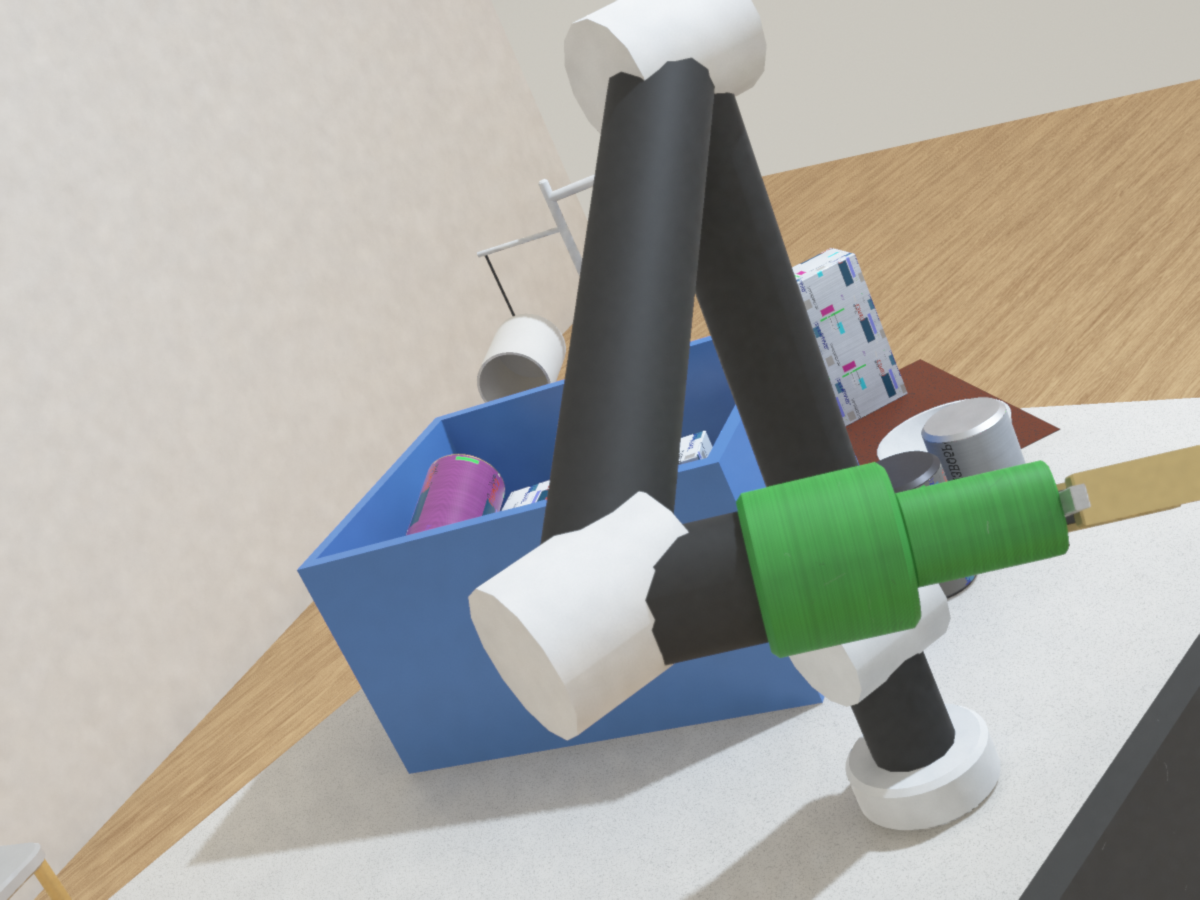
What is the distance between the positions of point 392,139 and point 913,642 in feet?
15.442

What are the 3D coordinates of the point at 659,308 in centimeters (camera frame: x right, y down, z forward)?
(2.8, -6.7, 71.1)

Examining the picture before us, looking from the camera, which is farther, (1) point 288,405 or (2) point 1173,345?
(1) point 288,405

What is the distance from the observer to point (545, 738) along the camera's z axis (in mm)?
1284

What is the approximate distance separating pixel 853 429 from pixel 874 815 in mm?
697

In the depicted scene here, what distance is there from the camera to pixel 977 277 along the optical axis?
4683 mm

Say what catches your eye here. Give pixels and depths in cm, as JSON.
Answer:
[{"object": "mug", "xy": [517, 369], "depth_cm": 172.3}]

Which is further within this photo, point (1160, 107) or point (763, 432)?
point (1160, 107)

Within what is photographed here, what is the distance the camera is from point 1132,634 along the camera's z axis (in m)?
1.091

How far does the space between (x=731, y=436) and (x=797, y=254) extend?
4735 millimetres

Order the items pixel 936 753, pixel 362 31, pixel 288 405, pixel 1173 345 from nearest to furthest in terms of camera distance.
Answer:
1. pixel 936 753
2. pixel 1173 345
3. pixel 288 405
4. pixel 362 31

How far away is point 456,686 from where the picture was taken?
1.288 meters

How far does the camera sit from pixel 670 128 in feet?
2.520

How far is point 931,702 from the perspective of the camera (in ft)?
3.236

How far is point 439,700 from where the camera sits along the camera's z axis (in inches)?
51.23

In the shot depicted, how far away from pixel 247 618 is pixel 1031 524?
3891 millimetres

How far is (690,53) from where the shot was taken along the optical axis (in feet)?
2.614

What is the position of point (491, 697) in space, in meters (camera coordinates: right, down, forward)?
(-0.093, 0.211, 1.281)
